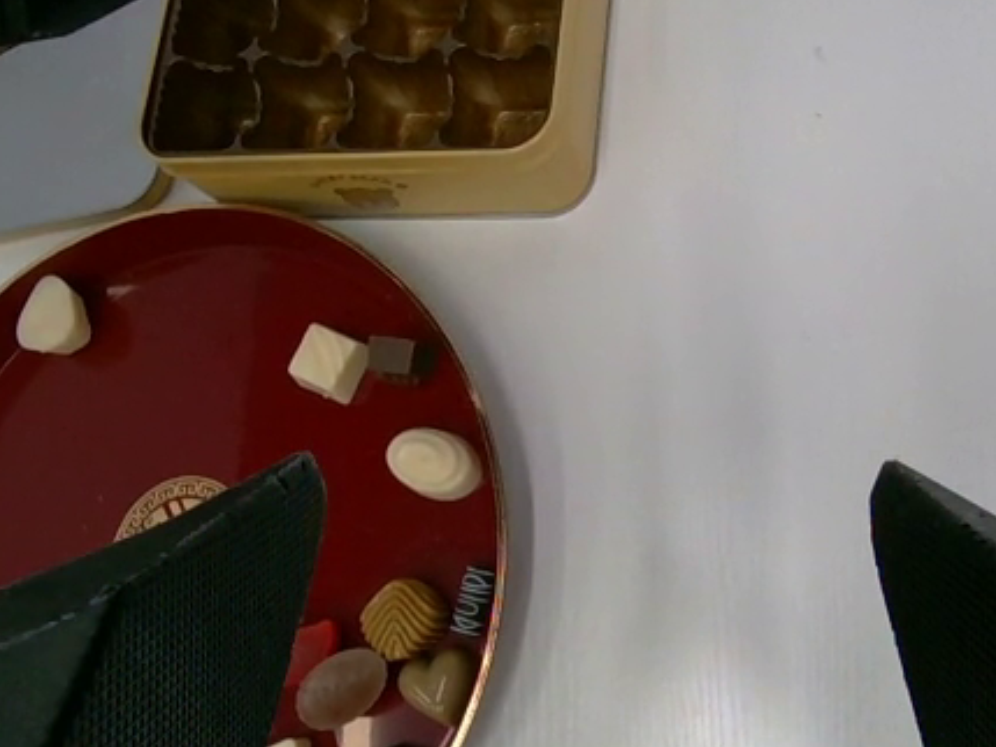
How should the gripper move laterally to back off from the red plate at column 15, row 465: to the right or to the left? Answer in JSON. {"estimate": "right"}
Will moving the gripper forward by 0.2 m overshoot the red plate at column 15, row 465 at the fingertips? Answer in JSON. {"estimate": true}
